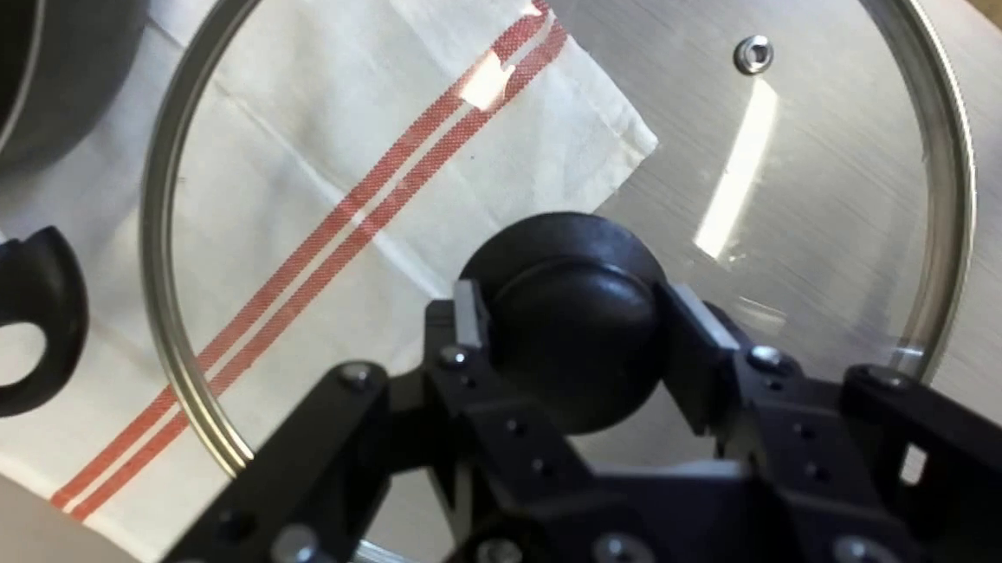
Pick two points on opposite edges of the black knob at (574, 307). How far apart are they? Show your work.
Real span ~ 5.6 cm
Edge pixels: (543, 214), (613, 424)
Apparent span = sqrt((613 - 543)**2 + (424 - 214)**2) = 221 px
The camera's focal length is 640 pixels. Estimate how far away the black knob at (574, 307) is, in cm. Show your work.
Distance = focal length * real span / apparent span = 640 * 5.6 / 221 = 16.2 cm
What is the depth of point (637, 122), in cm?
30.7
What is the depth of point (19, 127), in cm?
21.5
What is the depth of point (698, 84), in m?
0.304
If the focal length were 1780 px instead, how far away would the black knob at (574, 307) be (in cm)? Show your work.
Distance = focal length * real span / apparent span = 1780 * 5.6 / 221 = 45.1 cm
